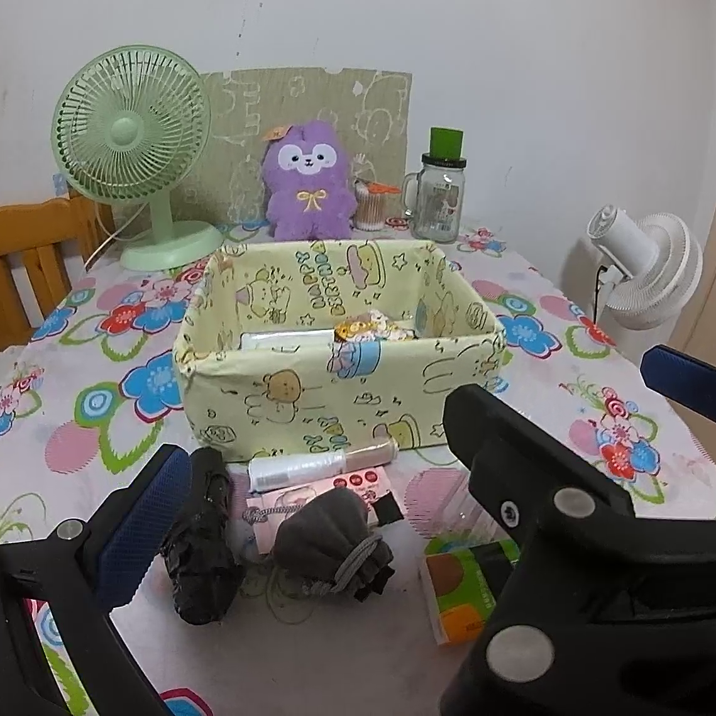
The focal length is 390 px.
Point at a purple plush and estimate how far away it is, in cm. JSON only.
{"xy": [306, 188], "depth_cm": 54.5}
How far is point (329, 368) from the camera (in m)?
0.205
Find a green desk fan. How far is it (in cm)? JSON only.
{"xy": [131, 151], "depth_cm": 37.4}
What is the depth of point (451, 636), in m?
0.140
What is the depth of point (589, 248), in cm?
82.5
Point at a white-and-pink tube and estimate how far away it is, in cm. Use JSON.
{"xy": [319, 461], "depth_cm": 22.8}
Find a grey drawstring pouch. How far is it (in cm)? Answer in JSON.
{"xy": [325, 540], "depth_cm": 17.5}
